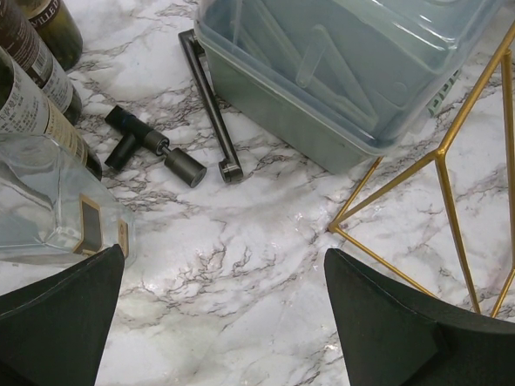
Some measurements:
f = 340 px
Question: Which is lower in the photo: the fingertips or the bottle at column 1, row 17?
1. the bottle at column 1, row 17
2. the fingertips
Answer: 2

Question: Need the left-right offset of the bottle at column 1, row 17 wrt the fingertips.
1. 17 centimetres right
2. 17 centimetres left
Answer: 2

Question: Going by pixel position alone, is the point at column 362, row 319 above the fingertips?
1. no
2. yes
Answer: 1

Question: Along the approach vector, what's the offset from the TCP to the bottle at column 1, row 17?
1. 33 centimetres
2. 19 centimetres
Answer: 2

